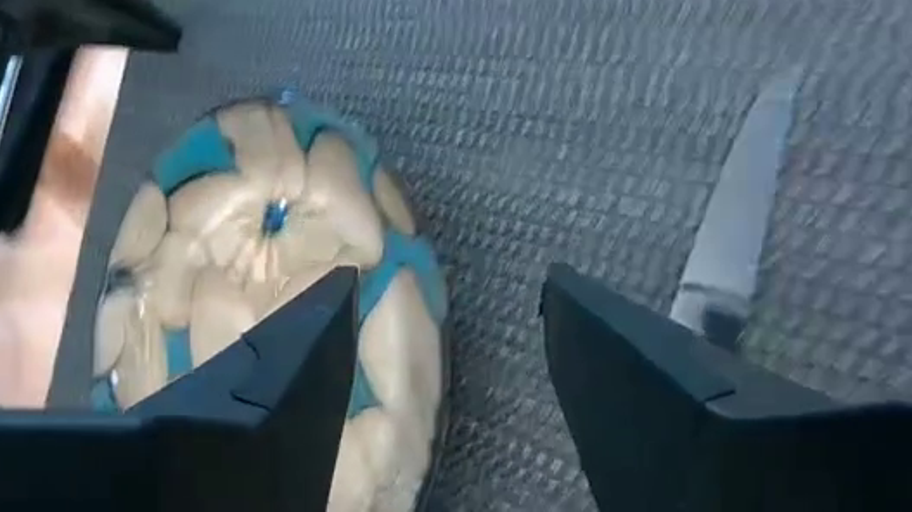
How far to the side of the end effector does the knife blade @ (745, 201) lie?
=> Roughly 88 mm to the right.
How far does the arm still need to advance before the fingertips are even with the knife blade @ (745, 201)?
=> That'd be 60 mm.
